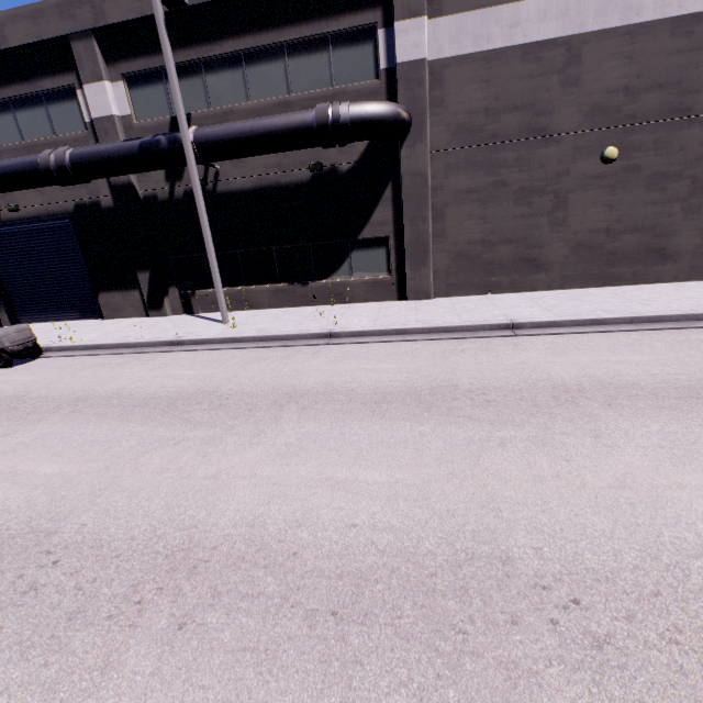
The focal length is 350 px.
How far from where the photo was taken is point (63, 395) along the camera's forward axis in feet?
26.9

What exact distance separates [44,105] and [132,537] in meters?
17.3

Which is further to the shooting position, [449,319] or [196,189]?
[196,189]

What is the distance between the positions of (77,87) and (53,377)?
10.9m

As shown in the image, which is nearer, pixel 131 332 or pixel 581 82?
pixel 581 82

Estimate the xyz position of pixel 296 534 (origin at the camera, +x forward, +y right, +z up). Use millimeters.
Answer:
(3744, -591, -1948)

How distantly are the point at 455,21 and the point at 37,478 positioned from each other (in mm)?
15063

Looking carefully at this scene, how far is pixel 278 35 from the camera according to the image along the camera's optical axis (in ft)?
37.1

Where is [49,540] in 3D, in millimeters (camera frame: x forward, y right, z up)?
(3990, -3423, -2151)

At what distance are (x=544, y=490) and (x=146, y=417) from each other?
263 inches

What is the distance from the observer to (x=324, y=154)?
12.3 meters

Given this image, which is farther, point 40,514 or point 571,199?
point 571,199

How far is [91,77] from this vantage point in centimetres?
1235

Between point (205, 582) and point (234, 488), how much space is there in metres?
1.31

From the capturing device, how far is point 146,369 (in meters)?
9.45

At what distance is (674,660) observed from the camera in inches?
94.9

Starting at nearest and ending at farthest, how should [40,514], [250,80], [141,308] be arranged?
[40,514]
[250,80]
[141,308]

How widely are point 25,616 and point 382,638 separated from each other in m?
3.21

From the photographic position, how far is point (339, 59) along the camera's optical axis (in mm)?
11398

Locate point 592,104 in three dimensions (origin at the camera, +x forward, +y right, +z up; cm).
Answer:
(1071, 735, 751)

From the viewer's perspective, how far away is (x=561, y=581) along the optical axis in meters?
3.00

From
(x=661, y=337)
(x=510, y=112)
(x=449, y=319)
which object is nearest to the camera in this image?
(x=661, y=337)

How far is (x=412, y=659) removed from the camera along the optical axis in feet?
8.41
